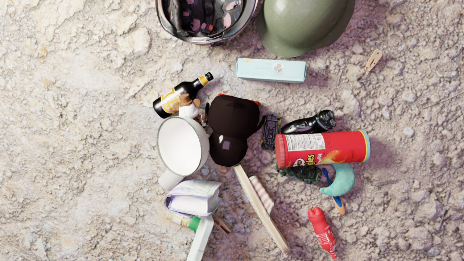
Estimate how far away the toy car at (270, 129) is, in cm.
89.2
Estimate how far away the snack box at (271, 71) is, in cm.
85.7
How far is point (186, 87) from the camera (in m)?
0.89
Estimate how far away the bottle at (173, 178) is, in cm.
93.3
